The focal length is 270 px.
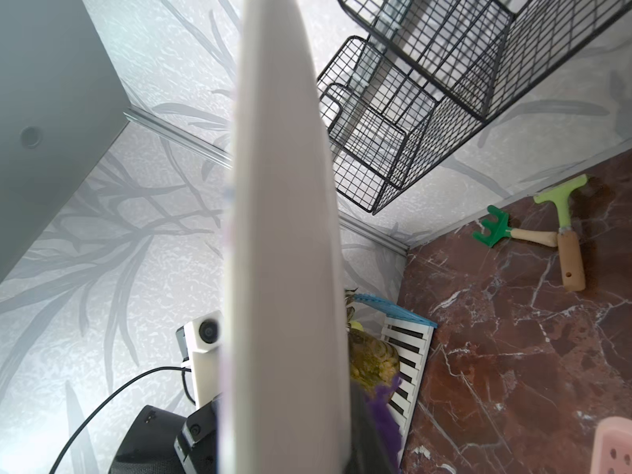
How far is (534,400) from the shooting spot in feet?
1.158

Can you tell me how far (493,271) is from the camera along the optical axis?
1.649 ft

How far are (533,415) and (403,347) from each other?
0.319 m

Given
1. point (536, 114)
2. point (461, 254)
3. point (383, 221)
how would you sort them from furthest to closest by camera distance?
point (383, 221) > point (461, 254) > point (536, 114)

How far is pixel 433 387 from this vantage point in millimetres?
533

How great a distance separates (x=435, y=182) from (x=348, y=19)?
1.208ft

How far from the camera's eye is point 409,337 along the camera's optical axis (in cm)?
64.7

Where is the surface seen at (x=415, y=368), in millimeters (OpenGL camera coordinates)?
(224, -274, -584)

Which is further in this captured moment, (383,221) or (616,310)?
(383,221)

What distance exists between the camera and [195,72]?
60.3 centimetres

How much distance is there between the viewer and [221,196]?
2.719ft

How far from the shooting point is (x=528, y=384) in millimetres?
367

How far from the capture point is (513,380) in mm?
391

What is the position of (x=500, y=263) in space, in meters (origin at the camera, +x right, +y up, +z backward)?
(0.357, -0.047, -0.495)

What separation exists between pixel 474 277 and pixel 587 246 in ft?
0.658

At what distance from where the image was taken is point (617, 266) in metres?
0.323

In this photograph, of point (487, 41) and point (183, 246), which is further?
point (183, 246)

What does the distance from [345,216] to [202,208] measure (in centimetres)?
44.2

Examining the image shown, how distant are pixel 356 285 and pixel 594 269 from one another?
1.911 ft

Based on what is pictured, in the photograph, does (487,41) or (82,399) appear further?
(82,399)

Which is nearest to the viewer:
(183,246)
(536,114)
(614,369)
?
(614,369)

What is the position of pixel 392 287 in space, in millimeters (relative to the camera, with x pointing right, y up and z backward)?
(254, -156, -863)

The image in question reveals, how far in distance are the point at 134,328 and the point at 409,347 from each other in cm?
68.6
